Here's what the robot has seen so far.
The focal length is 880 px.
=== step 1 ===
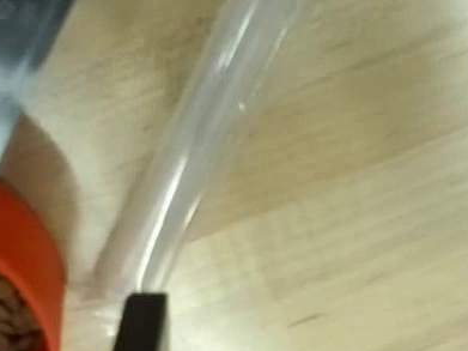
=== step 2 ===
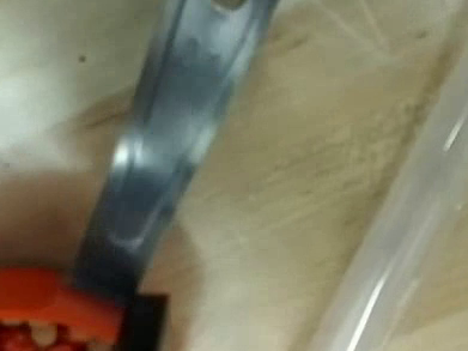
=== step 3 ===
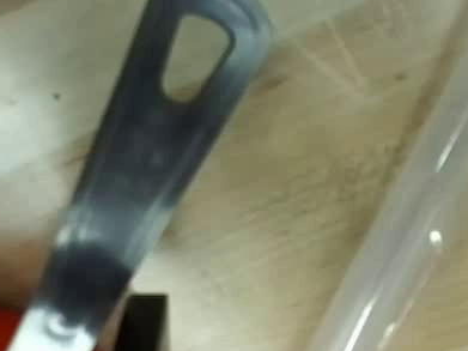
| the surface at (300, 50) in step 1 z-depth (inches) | 7.9 |
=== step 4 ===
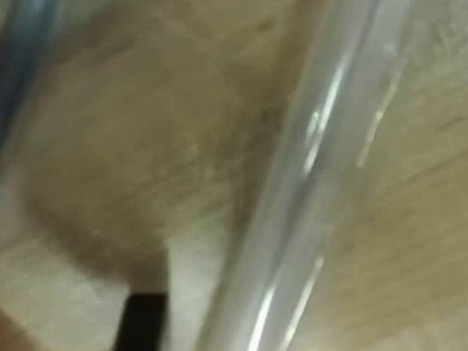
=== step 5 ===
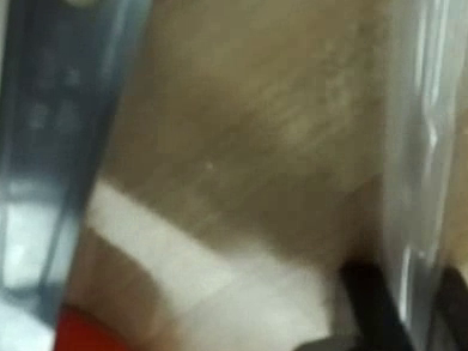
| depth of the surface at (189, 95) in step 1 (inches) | 7.9 |
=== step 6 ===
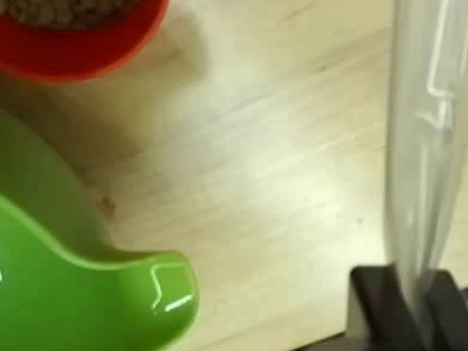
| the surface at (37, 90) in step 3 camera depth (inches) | 6.7 |
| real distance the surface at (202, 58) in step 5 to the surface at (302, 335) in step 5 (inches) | 2.3 |
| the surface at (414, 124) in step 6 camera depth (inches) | 6.2 |
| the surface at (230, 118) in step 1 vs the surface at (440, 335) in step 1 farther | surface at (440, 335) in step 1 |
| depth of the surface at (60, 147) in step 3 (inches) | 6.9 |
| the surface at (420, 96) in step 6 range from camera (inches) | 6.1 |
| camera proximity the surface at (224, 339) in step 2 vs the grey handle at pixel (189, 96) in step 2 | grey handle at pixel (189, 96) in step 2 |
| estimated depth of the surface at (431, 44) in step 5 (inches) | 6.1 |
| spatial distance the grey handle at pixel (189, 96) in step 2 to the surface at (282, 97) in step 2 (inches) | 0.8 |
